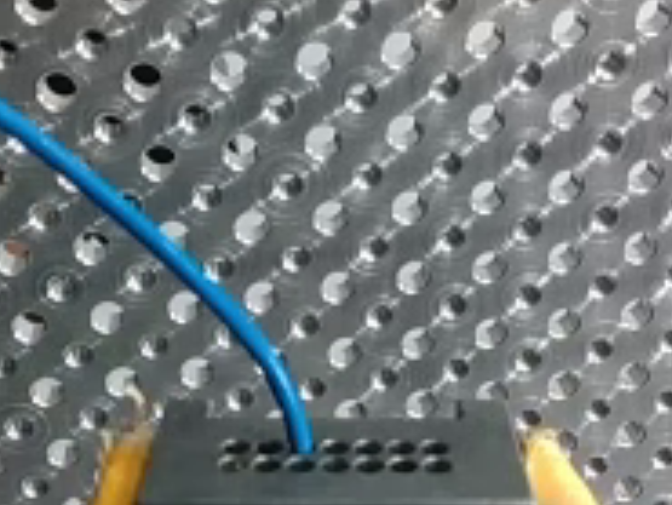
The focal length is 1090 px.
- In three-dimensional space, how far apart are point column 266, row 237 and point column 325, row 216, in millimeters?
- 16 millimeters
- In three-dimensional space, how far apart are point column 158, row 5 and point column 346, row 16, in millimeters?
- 43 millimeters
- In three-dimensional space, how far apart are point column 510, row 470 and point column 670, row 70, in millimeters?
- 177 millimeters
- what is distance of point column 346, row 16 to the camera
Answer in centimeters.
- The camera is 25.6 centimeters from point column 346, row 16.
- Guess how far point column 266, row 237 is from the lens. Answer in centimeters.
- 27.7 centimeters.
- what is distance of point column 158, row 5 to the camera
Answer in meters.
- I'd say 0.249 meters.
